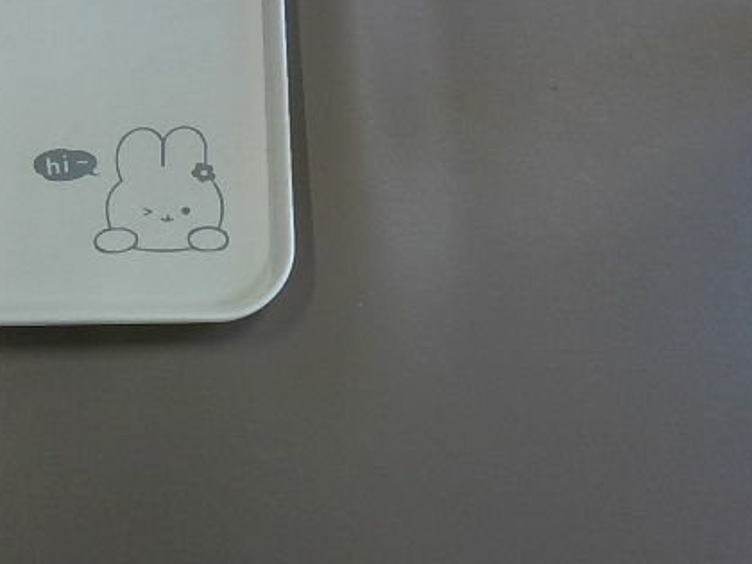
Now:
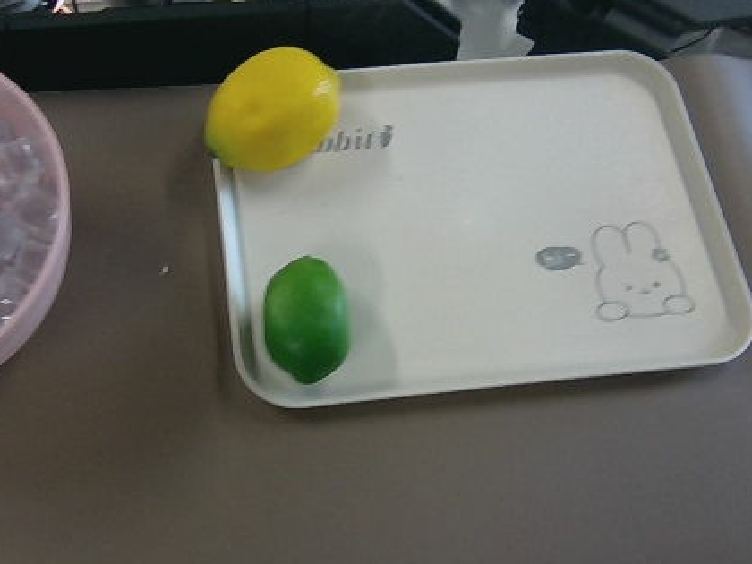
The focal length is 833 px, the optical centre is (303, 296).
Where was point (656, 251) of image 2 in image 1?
[200, 167]
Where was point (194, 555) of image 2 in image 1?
out of view
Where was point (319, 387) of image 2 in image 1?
out of view
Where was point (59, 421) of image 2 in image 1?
out of view
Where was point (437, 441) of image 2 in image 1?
out of view
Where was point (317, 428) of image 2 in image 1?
out of view
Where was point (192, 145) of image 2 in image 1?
out of view
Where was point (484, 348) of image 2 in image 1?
out of view
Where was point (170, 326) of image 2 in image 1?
out of view
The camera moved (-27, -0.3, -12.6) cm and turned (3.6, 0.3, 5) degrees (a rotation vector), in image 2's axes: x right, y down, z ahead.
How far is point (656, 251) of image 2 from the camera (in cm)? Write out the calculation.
In image 1: (200, 167)
Lens distortion: small
Corrected for the turn = (200, 167) rotated by (-3.6, -0.3, -5) degrees = (188, 230)
Disparity in x = 188 - 656 = -468 px
Pixels from centre = 188 - 303 = -115 px
Depth = (focal length * move right - pixels from centre * move ahead) / disparity = (833 * (-27) - (-115) * (-12.6)) / (-468) = (-22491 - 1449) / (-468) = -23940 / (-468) = 51.2 cm
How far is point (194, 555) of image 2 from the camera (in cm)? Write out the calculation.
In image 1: out of view, so can't triangulate
Depth ≈ 44.0 cm
